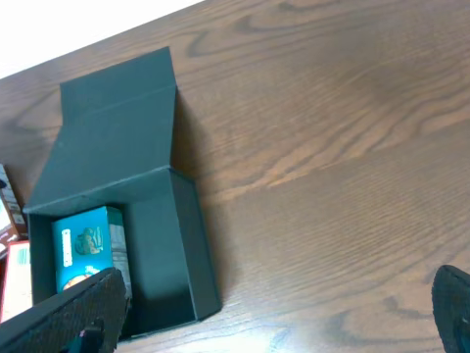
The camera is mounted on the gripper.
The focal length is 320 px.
tool tip to the lid near (113,145), distance please
I need it in millimetres. Just the number. -> 411
